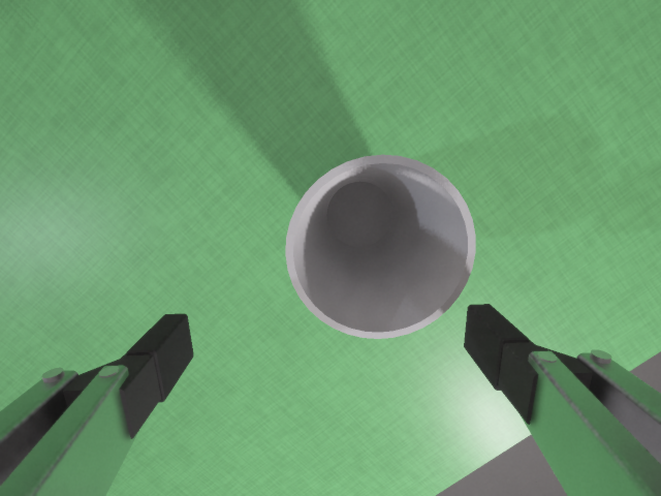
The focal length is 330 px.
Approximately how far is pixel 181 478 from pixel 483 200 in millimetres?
344

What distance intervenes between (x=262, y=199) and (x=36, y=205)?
0.161 meters

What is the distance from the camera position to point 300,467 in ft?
0.935

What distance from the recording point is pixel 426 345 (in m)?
0.255

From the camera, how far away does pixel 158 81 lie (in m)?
0.211

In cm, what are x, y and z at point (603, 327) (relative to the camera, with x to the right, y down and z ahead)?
(21.0, 6.1, 24.9)

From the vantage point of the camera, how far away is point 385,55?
20.6 centimetres

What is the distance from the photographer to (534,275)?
240mm

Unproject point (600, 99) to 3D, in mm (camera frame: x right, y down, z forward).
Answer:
(175, -96, 211)

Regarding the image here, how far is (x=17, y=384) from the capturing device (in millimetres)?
267

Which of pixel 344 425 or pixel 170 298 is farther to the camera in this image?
pixel 344 425

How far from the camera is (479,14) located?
7.86 inches

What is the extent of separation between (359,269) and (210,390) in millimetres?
172

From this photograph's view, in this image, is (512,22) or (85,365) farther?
(85,365)

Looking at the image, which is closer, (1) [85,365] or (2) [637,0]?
(2) [637,0]

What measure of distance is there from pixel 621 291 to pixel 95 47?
401mm

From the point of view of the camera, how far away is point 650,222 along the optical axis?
0.230 m
